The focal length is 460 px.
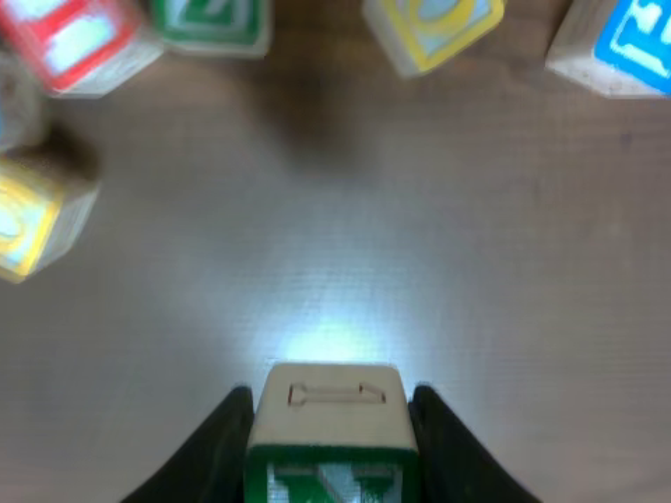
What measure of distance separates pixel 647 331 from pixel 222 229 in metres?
0.19

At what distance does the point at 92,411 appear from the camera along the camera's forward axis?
0.21 meters

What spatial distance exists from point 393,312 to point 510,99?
0.317 ft

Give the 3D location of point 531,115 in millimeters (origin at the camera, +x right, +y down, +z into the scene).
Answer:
(75, -52, 174)

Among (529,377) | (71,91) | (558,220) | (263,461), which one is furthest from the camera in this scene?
(529,377)

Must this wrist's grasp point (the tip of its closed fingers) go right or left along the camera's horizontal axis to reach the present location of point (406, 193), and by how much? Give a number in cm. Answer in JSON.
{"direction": "right", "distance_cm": 3.1}

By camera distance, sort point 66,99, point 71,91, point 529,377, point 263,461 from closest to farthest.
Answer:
point 263,461, point 71,91, point 66,99, point 529,377

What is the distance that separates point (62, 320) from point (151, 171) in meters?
0.08

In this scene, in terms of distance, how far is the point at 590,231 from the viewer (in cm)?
19.1

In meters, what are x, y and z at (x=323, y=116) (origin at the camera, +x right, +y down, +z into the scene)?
(-0.005, -0.051, 0.170)

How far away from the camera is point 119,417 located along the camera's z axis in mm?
210

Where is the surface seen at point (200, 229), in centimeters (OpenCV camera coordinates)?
(-5.5, -0.9, 18.2)

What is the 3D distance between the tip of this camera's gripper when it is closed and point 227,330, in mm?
112

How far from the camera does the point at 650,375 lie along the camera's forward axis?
0.709ft

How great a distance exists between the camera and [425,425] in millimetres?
77

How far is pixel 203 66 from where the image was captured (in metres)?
0.16

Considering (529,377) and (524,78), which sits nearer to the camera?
(524,78)

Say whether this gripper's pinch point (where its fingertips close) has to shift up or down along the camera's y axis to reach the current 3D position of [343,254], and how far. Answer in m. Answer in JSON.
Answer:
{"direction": "up", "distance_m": 0.032}

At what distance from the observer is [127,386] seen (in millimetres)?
205

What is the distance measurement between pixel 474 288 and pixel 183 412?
0.14m

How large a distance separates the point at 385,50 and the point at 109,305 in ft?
0.50

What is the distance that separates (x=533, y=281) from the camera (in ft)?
0.65

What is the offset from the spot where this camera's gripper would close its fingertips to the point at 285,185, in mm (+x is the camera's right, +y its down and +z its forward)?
(-16, -60, 83)

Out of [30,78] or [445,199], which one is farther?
[445,199]

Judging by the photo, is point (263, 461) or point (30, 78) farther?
point (30, 78)

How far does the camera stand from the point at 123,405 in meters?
0.21

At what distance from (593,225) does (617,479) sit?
143mm
